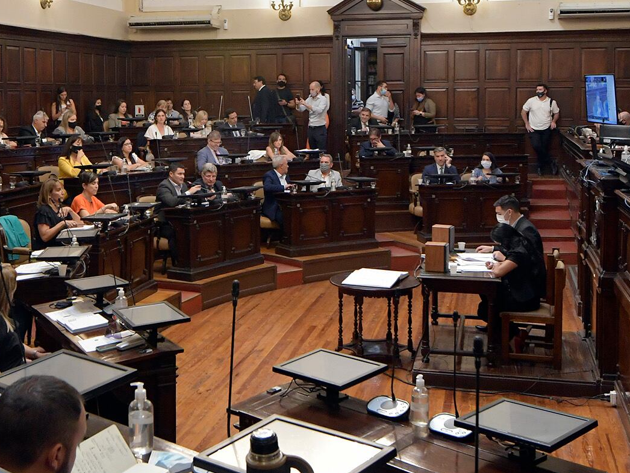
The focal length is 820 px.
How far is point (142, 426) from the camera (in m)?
2.709
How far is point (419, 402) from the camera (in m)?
2.932
